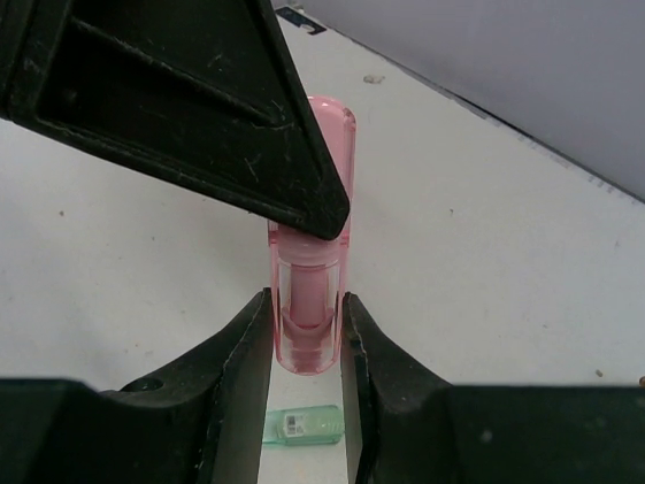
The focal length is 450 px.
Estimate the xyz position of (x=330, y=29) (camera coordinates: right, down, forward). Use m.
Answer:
(0.013, -0.348, 0.745)

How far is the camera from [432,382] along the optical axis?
0.079 meters

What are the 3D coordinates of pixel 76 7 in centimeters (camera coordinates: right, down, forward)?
(-5.1, -4.9, 9.5)

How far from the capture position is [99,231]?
451 millimetres

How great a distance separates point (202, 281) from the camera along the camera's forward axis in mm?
417

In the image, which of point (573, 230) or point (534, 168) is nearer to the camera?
point (573, 230)

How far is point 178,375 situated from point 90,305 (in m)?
0.364

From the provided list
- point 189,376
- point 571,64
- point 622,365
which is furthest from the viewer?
point 571,64

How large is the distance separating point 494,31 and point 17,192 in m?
0.596

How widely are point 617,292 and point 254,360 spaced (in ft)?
1.440

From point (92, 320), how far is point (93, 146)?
33.8cm

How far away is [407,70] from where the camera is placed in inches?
27.76

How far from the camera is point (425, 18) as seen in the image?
64.6 centimetres

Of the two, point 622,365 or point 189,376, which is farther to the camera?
point 622,365

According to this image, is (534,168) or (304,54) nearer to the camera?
(534,168)

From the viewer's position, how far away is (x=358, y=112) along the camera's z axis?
1.957 feet

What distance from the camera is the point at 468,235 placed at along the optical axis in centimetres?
46.5

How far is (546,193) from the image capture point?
508mm

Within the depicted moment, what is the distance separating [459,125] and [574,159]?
154 mm

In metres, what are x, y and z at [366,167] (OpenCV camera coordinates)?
(0.051, -0.087, 0.526)

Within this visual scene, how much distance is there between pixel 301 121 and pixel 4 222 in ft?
1.525

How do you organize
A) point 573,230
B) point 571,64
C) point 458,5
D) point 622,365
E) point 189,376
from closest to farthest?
point 189,376, point 622,365, point 573,230, point 571,64, point 458,5

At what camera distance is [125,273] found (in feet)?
1.376
